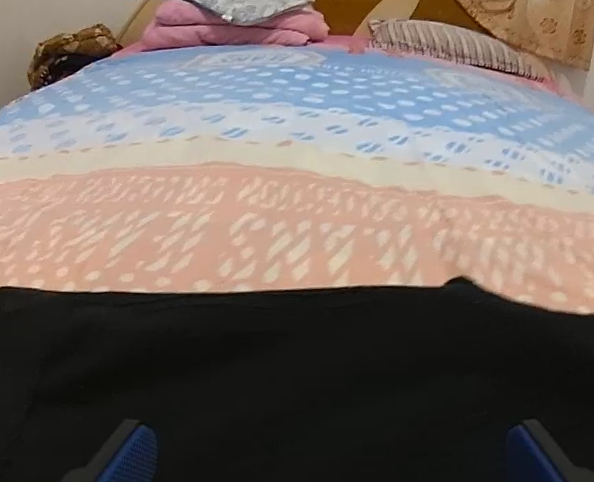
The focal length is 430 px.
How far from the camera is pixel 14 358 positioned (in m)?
0.166

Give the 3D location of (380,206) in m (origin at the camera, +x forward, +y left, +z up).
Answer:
(0.331, -0.065, 0.028)

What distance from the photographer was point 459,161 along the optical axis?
1.433ft

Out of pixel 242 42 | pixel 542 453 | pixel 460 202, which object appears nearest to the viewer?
pixel 542 453

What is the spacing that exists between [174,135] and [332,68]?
0.555m

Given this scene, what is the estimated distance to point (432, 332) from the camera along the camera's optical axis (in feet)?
0.619

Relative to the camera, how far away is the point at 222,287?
24.1cm

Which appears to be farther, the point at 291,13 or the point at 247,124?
the point at 291,13

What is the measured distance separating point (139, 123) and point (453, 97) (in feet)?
1.796

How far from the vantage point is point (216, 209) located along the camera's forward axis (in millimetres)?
317

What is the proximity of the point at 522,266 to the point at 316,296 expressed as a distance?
15.1 centimetres

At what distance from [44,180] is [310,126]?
0.966 feet

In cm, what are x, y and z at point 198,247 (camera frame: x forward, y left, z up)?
(27.4, 6.4, -0.3)

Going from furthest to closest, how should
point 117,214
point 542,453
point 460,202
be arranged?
point 460,202 → point 117,214 → point 542,453

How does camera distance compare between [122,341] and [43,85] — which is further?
[43,85]

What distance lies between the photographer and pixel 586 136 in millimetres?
684

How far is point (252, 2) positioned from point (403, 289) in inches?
47.67

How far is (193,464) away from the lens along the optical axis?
137 mm

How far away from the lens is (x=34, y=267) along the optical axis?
0.814 ft

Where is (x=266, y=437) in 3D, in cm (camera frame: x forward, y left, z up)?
(15.0, 1.2, -7.4)

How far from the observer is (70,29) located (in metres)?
1.591

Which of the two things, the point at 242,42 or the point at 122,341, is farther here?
the point at 242,42

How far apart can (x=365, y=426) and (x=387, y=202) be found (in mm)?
217
